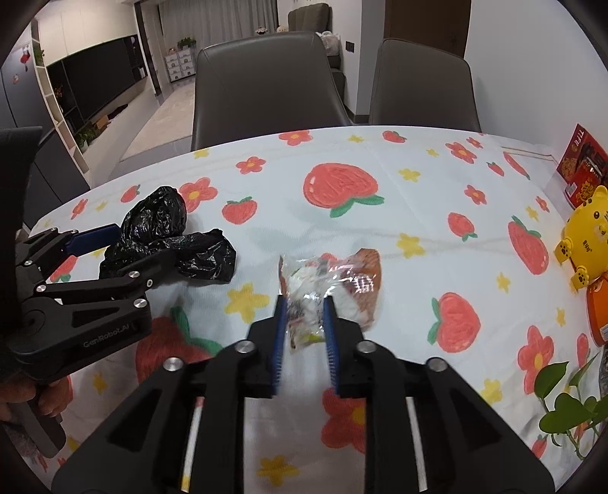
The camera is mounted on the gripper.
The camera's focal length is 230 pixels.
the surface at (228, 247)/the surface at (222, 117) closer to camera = surface at (228, 247)
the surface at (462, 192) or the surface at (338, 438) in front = surface at (338, 438)
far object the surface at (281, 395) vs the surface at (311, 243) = surface at (311, 243)
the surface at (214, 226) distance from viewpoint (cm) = 21
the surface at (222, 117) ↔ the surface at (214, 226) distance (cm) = 51
